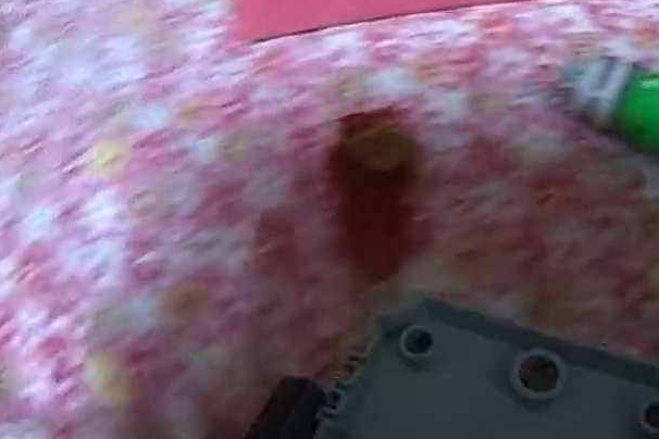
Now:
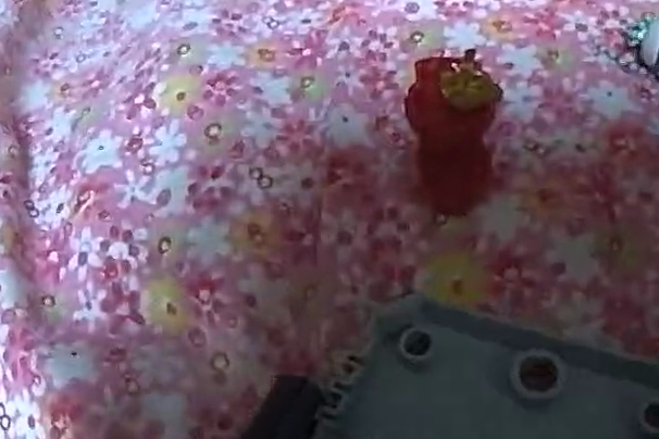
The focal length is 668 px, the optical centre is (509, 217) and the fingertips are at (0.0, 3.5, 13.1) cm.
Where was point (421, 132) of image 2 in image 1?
[341, 196]
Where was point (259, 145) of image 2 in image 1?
[188, 211]
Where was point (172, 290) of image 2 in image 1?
[112, 363]
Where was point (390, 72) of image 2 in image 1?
[315, 127]
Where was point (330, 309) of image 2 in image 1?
[260, 376]
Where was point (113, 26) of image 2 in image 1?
[51, 84]
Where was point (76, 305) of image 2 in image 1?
[25, 381]
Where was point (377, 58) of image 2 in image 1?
[303, 112]
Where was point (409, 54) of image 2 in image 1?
[334, 107]
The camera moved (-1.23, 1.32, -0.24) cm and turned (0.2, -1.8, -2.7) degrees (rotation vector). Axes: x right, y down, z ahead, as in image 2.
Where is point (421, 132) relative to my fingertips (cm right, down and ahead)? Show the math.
In image 1: (341, 196)
Lens distortion: small
Corrected for the turn = (341, 196) rotated by (-0.2, 1.8, 2.7) degrees = (364, 191)
Disparity in y = 191 - 132 = 59 px
Pixels from centre = 191 - 217 = -26 px
Depth = (focal length × move down - pixels from centre × move ahead) / disparity = (668 × 1.32 - (-26) × (-0.24)) / 59 = (881.76 - 6.24) / 59 = 875.52 / 59 = 14.8 cm
Right of the camera = (x - centre x) × depth / focal length = (421 - 509) × 14.8 / 668 = -1.9 cm
Down from the camera = (y - centre y) × depth / focal length = (132 - 217) × 14.8 / 668 = -1.9 cm
From the fingertips = (right, down, depth) - fingertips = (-1.9, -1.9, 14.8) - (0.0, 3.5, 13.1) = (-1.9, -5.4, 1.7) cm
Between the fingers? no
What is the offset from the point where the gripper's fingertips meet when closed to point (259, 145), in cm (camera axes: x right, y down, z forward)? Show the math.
In image 1: (188, 211)
Lens distortion: noticeable, but triangulation still works here
Corrected for the turn = (188, 211) rotated by (-0.2, 1.8, 2.7) degrees = (214, 199)
Disparity in y = 199 - 145 = 54 px
Pixels from centre = 199 - 217 = -18 px
Depth = (focal length × move down - pixels from centre × move ahead) / disparity = (668 × 1.32 - (-18) × (-0.24)) / 54 = (881.76 - 4.32) / 54 = 877.44 / 54 = 16.2 cm
Right of the camera ≈ -6.5 cm
Down from the camera ≈ -1.9 cm
From the fingertips = (right, down, depth) - fingertips = (-6.5, -1.9, 16.2) - (0.0, 3.5, 13.1) = (-6.5, -5.4, 3.1) cm
Between the fingers? no
